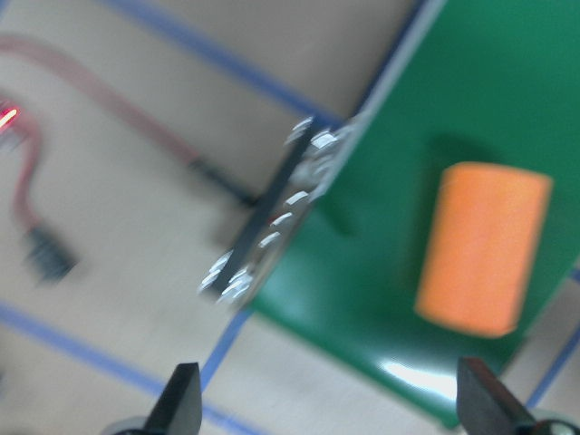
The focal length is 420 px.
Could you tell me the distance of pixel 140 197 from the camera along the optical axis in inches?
11.81

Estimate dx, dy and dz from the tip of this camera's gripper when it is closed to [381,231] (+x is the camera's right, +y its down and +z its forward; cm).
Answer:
(3.9, -5.0, 8.1)

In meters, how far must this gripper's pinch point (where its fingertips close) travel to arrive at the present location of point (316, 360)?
0.17

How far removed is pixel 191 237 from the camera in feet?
1.00

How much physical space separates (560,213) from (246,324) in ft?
0.73

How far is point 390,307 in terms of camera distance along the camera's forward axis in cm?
24.8

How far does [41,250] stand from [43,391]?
110 mm

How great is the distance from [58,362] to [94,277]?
7.2 cm

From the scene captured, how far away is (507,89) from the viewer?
0.24m

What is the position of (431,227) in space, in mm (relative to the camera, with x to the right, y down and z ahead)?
(81, 5, 243)

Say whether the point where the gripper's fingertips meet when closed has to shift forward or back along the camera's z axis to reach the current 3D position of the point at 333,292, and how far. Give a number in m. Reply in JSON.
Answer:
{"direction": "forward", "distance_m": 0.084}

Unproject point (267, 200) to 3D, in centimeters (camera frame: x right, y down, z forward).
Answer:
(-1.5, -1.1, 25.0)

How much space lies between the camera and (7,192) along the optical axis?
0.961ft

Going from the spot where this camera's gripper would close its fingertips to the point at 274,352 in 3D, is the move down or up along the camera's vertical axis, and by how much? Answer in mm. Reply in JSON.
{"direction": "down", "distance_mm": 45}

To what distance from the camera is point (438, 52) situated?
0.23 meters

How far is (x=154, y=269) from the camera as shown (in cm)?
30.8

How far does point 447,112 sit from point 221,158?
15.2 cm

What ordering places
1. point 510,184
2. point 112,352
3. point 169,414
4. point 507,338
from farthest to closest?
point 112,352
point 507,338
point 510,184
point 169,414

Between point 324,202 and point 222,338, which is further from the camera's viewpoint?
point 222,338

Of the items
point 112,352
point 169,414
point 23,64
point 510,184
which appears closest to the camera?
point 169,414

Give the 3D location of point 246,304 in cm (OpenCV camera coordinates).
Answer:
(-2.7, 5.0, 24.7)

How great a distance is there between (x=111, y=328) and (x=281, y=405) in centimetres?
14.3

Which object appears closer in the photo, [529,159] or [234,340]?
[529,159]

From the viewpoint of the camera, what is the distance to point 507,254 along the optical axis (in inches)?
9.36

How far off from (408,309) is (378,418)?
0.452 feet

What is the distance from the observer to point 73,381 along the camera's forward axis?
0.32 metres
